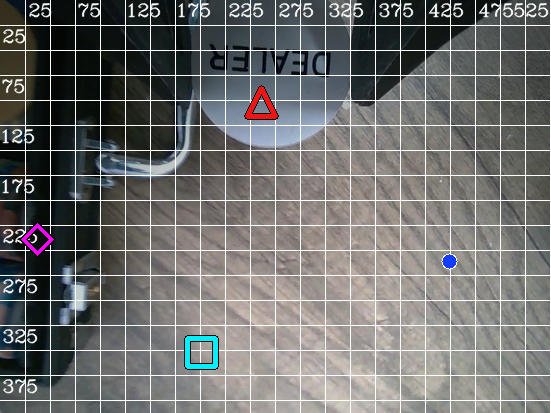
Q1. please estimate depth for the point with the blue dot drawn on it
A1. Around 174 millimeters

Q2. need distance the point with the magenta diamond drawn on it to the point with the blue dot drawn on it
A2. Around 188 millimeters

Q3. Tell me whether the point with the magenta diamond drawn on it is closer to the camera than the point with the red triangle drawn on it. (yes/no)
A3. No

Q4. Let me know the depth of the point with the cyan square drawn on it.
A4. Around 181 millimeters

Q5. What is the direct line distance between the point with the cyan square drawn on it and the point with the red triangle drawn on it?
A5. Around 145 millimeters

